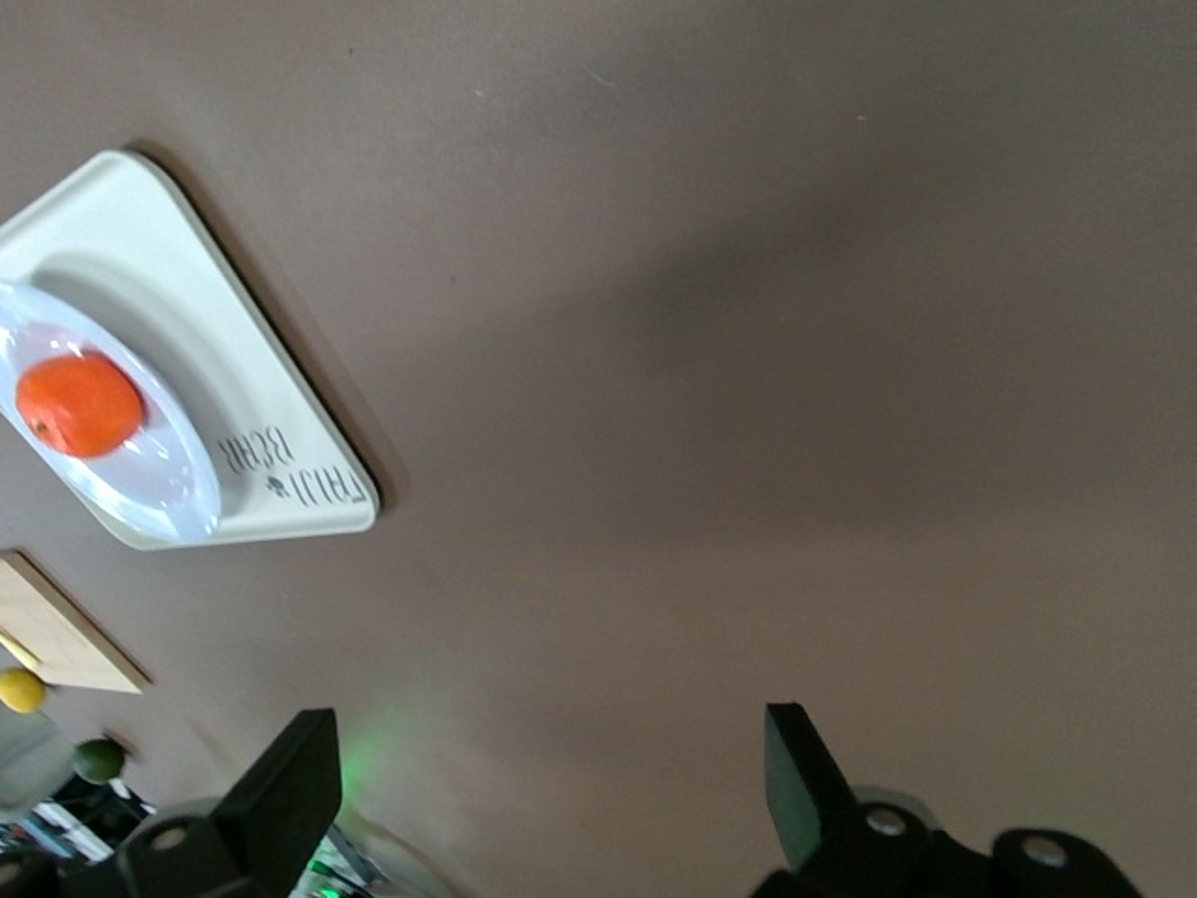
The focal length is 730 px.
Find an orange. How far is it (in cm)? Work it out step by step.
Location: (81, 406)
Opposite edges: (42, 440), (114, 367)
Size in pixels = sqrt((114 - 42)^2 + (440 - 367)^2) = 103 px
Physical size: about 6.8 cm
Depth = focal length * physical size / size in pixels = 730 * 6.8 / 103 = 48.2 cm
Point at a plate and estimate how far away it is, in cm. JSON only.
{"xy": [156, 485], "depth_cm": 60.8}
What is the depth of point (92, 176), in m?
0.41
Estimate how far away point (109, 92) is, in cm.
38.0
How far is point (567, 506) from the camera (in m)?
0.42
